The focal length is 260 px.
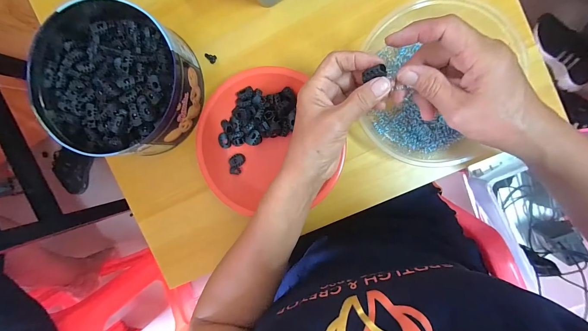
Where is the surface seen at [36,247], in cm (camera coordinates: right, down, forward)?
(-68.3, 21.7, 68.2)

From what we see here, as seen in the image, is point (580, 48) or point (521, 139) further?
point (580, 48)

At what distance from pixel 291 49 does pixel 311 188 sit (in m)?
0.203

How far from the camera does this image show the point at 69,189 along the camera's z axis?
95.2 centimetres

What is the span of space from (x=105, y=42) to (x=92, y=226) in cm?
82.0

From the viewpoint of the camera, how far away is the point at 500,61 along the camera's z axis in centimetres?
18.5

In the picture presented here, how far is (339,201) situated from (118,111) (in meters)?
0.309

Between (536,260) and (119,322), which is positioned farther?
(119,322)

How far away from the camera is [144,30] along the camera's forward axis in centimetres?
33.8

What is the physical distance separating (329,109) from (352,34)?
157mm

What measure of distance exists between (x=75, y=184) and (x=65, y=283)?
0.369 m

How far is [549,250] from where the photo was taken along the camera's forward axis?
23.63 inches

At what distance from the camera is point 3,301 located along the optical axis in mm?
414

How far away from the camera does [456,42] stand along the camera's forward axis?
193 mm

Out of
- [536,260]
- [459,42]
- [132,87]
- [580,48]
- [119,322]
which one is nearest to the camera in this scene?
[459,42]

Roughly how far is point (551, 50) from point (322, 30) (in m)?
0.768

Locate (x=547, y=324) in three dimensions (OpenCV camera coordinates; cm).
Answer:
(15.8, 9.9, 16.0)

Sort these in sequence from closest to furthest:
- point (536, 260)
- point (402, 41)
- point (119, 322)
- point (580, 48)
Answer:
1. point (402, 41)
2. point (536, 260)
3. point (580, 48)
4. point (119, 322)

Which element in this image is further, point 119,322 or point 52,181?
point 119,322

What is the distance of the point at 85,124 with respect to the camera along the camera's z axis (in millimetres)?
343

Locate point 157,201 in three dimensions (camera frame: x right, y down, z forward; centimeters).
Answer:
(-21.1, 5.5, 39.8)

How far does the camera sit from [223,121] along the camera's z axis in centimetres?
35.8

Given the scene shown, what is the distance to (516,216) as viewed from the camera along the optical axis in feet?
2.078
